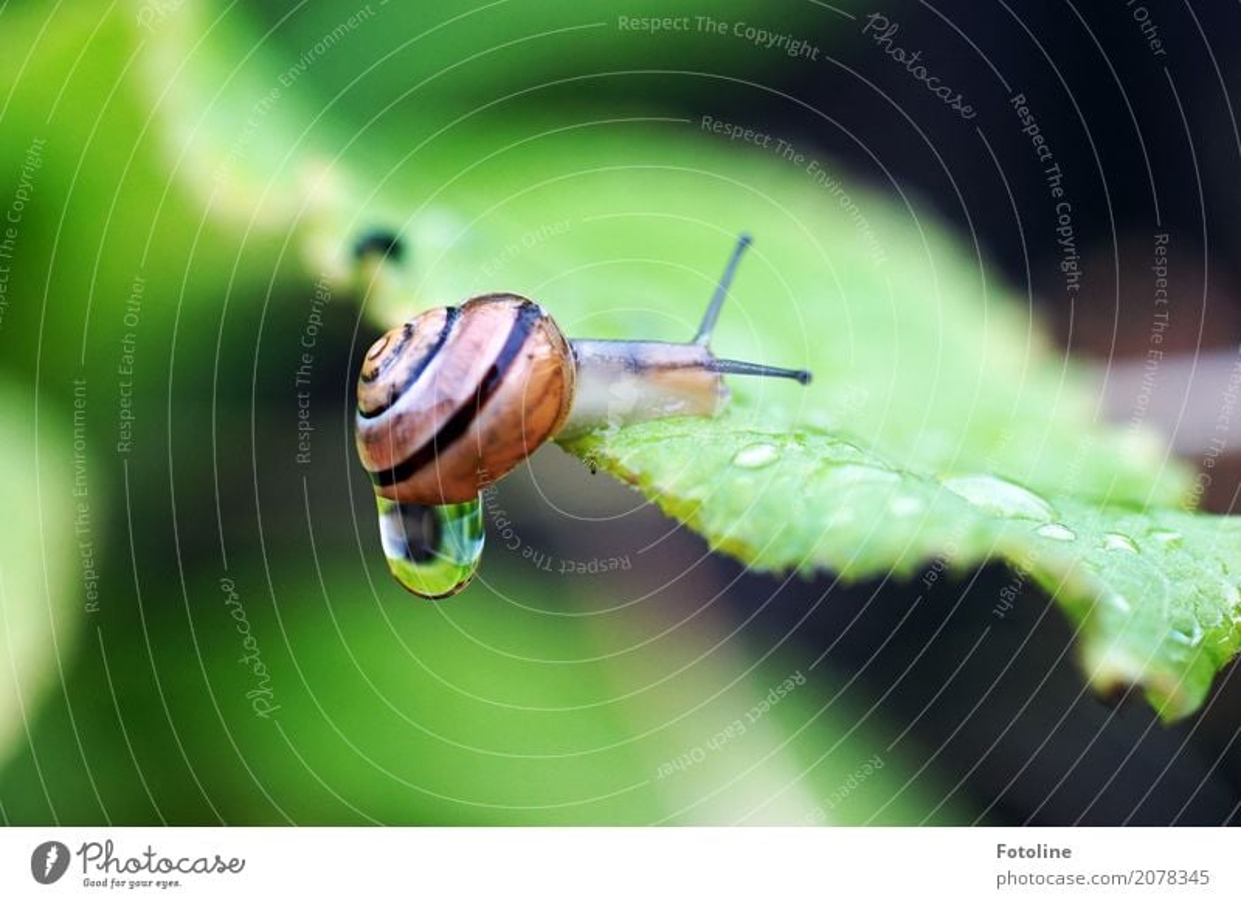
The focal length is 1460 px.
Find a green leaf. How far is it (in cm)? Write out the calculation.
Pixel: (875, 402)
Edge pixels: (428, 154), (1235, 619)
Span in the image = √((1235 − 428)² + (619 − 154)²) = 931 px
Actual span ≈ 6.1 cm
Depth = focal length × actual span / span in the image = 1460 × 6.1 / 931 = 9.6 cm
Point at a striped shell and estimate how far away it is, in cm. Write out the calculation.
Pixel: (461, 397)
Edge pixels: (368, 470), (556, 325)
Span in the image = √((556 − 368)² + (470 − 325)²) = 237 px
Actual span ≈ 1.5 cm
Depth = focal length × actual span / span in the image = 1460 × 1.5 / 237 = 9.2 cm
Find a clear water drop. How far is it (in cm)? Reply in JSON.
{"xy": [999, 497], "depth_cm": 9.6}
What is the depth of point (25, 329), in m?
0.10
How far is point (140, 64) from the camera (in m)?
0.10
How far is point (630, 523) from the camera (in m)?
0.10
